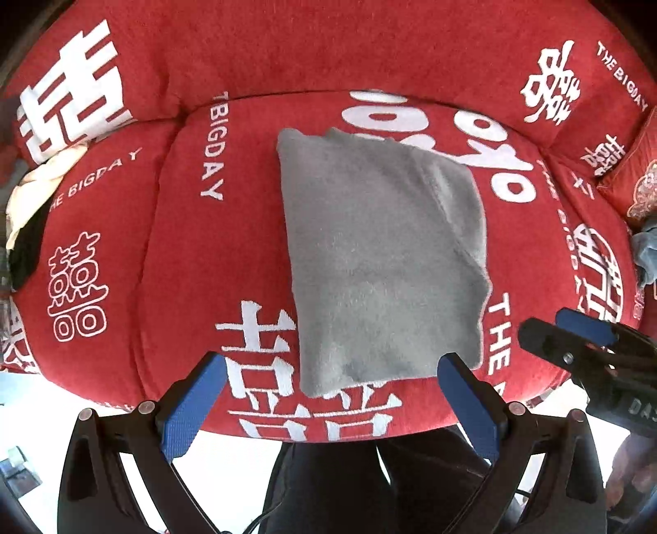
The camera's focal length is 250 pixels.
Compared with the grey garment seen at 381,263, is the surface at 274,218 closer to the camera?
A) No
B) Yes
A
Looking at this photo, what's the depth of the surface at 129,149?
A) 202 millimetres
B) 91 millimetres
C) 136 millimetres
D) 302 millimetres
D
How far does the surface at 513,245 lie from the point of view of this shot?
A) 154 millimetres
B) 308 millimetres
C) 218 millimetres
B
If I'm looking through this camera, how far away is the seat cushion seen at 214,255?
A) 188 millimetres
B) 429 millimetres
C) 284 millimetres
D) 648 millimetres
C
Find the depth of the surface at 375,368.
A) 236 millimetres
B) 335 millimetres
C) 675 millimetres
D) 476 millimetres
A
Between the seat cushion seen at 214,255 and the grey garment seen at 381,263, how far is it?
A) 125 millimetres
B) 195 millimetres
B
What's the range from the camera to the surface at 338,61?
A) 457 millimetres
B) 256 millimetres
B
